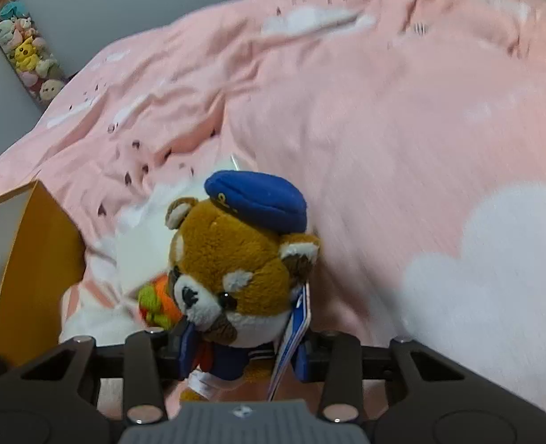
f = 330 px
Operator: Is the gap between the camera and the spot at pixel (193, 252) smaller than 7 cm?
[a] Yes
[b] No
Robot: [b]
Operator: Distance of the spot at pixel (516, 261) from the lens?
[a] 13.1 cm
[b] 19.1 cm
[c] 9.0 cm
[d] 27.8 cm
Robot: [c]
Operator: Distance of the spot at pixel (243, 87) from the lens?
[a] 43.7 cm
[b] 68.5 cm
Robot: [a]
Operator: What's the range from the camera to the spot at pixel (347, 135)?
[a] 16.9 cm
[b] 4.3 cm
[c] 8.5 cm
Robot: [a]
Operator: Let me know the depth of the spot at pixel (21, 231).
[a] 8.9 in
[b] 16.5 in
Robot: [a]
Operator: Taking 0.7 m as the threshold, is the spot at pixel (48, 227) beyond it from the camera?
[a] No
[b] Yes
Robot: [a]
